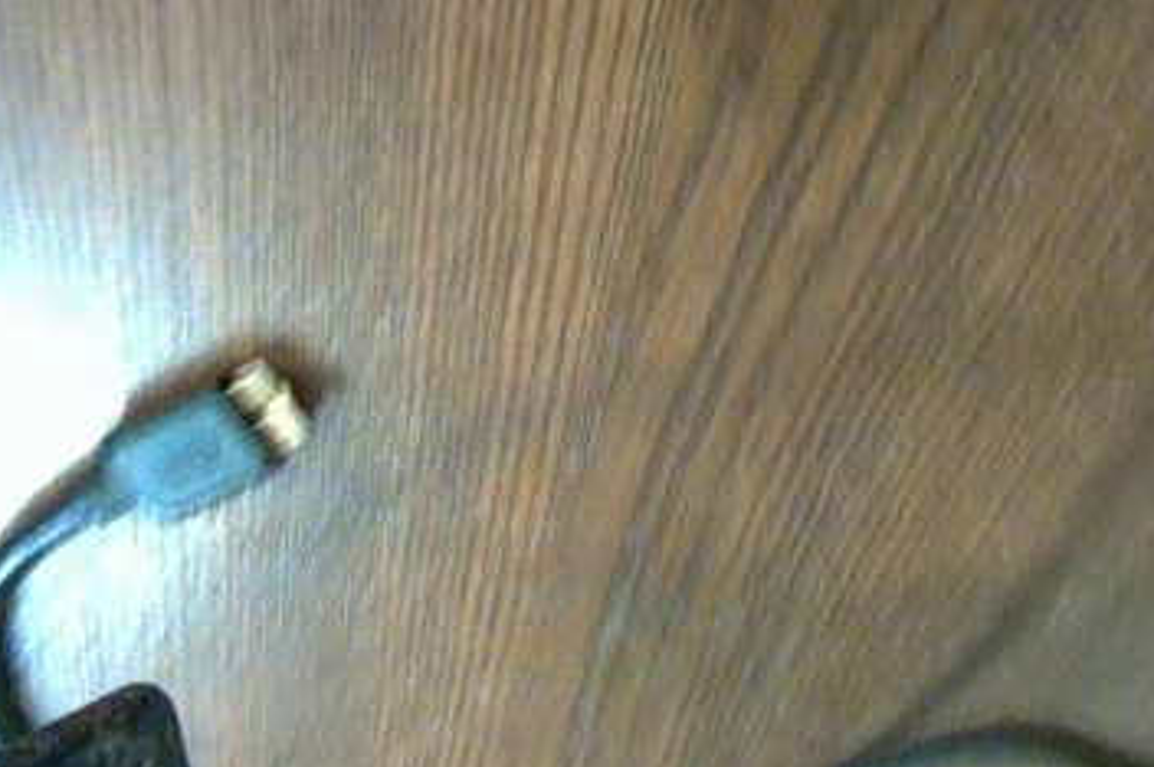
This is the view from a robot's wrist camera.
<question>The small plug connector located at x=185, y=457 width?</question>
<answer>15 mm</answer>
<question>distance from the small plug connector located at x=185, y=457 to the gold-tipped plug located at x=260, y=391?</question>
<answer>14 mm</answer>
